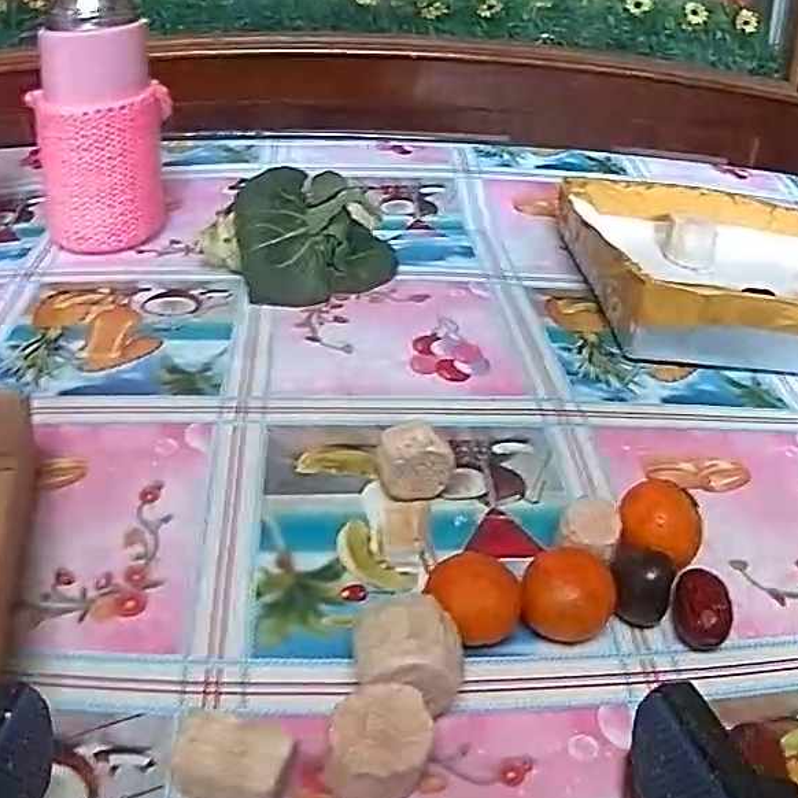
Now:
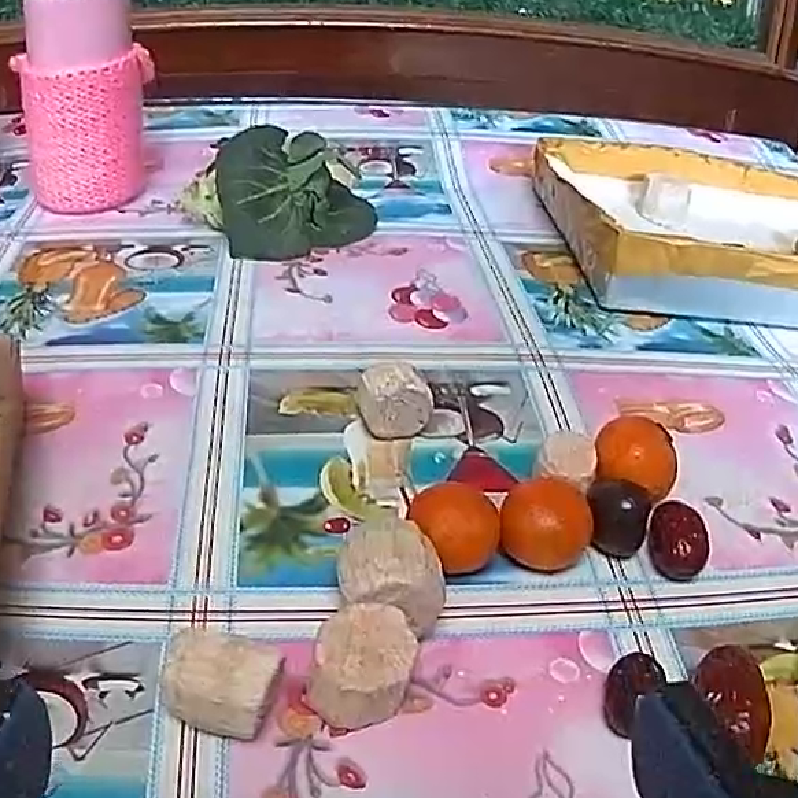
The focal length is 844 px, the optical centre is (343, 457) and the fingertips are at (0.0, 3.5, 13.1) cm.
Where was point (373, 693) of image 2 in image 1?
[388, 777]
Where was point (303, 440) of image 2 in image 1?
[321, 502]
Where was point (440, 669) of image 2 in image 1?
[457, 747]
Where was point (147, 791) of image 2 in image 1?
out of view
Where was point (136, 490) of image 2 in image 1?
[150, 552]
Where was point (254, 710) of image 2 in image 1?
[267, 793]
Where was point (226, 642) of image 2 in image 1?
[239, 722]
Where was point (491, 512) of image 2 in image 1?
[511, 582]
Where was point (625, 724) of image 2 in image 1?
out of view
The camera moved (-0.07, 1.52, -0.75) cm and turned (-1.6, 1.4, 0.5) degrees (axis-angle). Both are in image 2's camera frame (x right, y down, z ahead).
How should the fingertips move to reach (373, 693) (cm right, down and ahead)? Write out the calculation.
Same point in image 1: (388, 777)
Lens distortion: too large to triangulate
Estimated depth ≈ 22.5 cm
Right of the camera = (x - centre x) · depth / focal length = (373 - 343) · 22.5 / 844 = 0.8 cm
Down from the camera = (y - centre y) · depth / focal length = (693 - 457) · 22.5 / 844 = 6.3 cm
Offset = (right, down, depth) - fingertips = (0.8, 6.3, 22.5) - (0.0, 3.5, 13.1) = (0.8, 2.8, 9.4) cm
If I closed now, would that point be between the fingertips? no
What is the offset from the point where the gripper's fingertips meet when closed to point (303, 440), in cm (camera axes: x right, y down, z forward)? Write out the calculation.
Same point in image 1: (321, 502)
Lens distortion: small
With the camera's turn undone = (321, 502) rotated by (1.6, -1.4, -0.5) degrees = (301, 479)
Parallax in y = 479 - 440 = 39 px
Pixels from centre = 479 - 457 = 22 px
Depth = (focal length · move down - pixels from centre · move ahead) / parallax = (844 · 1.52 - 22 · (-0.75)) / 39 = (1282.88 - (-16.5)) / 39 = 1299.38 / 39 = 33.3 cm
Right of the camera = (x - centre x) · depth / focal length = (303 - 343) · 33.3 / 844 = -1.6 cm
Down from the camera = (y - centre y) · depth / focal length = (440 - 457) · 33.3 / 844 = -0.7 cm
Offset = (right, down, depth) - fingertips = (-1.6, -0.7, 33.3) - (0.0, 3.5, 13.1) = (-1.6, -4.2, 20.2) cm
If I closed now, would that point be between the fingertips? no
